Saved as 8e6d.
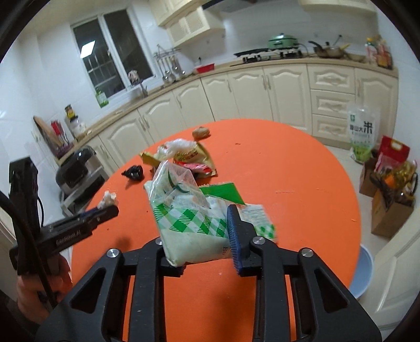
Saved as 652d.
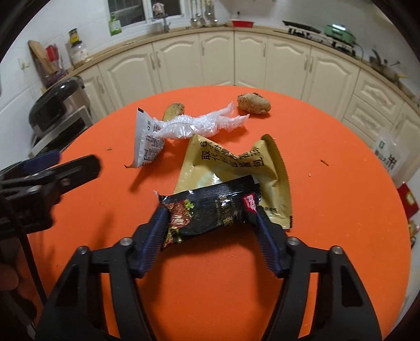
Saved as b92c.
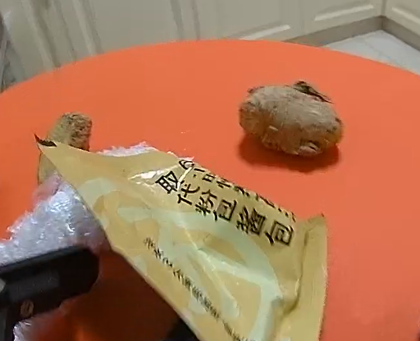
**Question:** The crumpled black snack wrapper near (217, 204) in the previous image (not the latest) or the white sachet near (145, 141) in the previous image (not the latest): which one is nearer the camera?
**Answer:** The crumpled black snack wrapper

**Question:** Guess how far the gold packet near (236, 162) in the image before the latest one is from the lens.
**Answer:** Roughly 0.13 m

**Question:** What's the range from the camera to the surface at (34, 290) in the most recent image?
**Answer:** Roughly 0.10 m

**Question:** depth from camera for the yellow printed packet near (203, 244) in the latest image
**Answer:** Roughly 0.10 m

